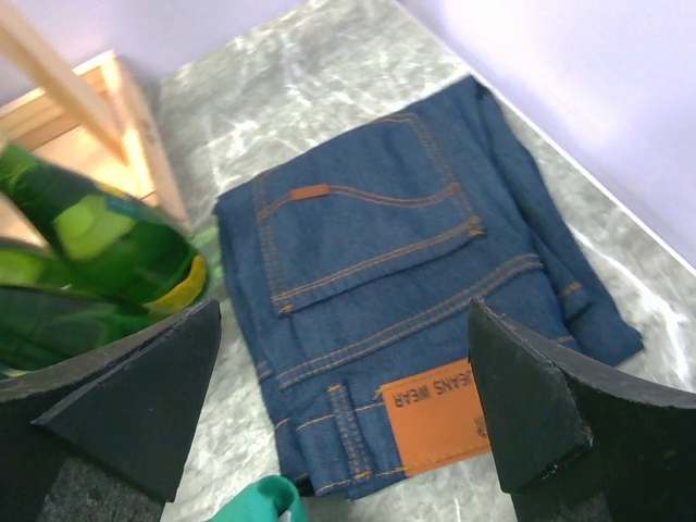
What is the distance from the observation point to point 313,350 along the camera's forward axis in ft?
0.927

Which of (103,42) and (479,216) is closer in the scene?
(479,216)

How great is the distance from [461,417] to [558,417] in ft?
0.595

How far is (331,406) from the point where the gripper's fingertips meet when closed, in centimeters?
13.4

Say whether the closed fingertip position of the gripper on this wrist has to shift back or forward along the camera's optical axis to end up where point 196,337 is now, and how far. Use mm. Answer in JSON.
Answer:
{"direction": "back", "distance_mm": 20}

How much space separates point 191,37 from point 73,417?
0.509m

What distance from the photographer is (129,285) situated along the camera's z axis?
28.8 cm

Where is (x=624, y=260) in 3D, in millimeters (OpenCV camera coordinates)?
(186, 1, 294)

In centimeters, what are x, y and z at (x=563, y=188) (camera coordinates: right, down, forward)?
(16.0, -5.4, 32.8)

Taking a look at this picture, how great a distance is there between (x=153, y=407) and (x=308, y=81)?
40.0cm

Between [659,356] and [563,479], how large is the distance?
238mm

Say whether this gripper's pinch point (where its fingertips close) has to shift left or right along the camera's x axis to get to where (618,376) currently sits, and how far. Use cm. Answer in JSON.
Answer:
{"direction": "right", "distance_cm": 5.7}

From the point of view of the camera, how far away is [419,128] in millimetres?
342

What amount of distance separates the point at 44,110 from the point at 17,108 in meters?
0.022

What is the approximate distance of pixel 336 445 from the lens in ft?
0.810

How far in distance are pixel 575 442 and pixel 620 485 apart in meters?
0.011

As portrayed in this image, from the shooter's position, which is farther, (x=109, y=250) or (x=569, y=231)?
(x=569, y=231)

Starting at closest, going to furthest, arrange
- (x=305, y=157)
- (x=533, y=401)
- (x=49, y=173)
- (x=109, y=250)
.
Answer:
(x=533, y=401), (x=49, y=173), (x=109, y=250), (x=305, y=157)

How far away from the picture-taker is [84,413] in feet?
0.254

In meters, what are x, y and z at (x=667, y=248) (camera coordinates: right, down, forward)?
(0.214, -0.007, 0.291)

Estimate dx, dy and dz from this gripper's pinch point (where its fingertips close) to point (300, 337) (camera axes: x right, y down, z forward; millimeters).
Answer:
(-32, 35, 137)

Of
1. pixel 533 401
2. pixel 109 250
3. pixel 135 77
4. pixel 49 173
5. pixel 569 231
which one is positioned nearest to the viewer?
pixel 533 401

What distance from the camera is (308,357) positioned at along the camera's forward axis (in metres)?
0.281

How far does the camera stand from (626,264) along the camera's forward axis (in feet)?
0.958

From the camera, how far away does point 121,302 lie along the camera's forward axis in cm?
28.1

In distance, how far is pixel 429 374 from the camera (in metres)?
0.263
